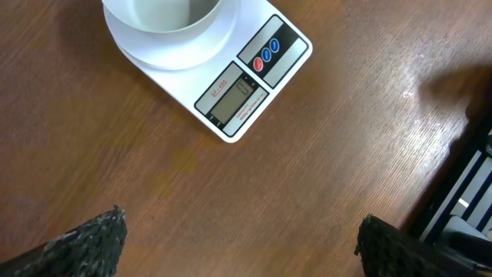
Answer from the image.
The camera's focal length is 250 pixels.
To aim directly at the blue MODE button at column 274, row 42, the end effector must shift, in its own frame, up.
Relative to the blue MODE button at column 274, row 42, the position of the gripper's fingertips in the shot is lower.
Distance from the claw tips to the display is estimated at 20.4 cm.
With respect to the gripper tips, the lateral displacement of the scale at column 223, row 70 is 2.5 cm to the left.
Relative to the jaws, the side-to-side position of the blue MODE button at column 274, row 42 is 3.2 cm to the right.
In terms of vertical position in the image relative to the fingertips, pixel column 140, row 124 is further up.
